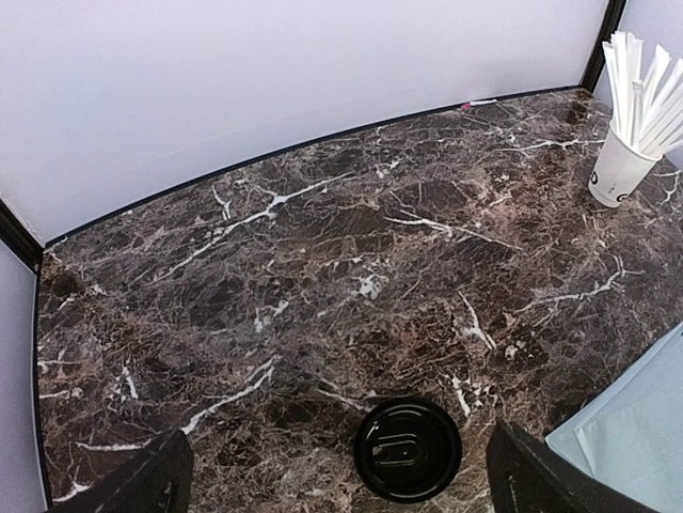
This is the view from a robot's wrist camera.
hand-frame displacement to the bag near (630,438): Right 29.7 centimetres / down 18.2 centimetres / forward 9.6 centimetres
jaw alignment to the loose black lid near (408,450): Right 6.0 centimetres / down 16.9 centimetres
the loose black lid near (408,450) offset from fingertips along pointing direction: 12.2 centimetres
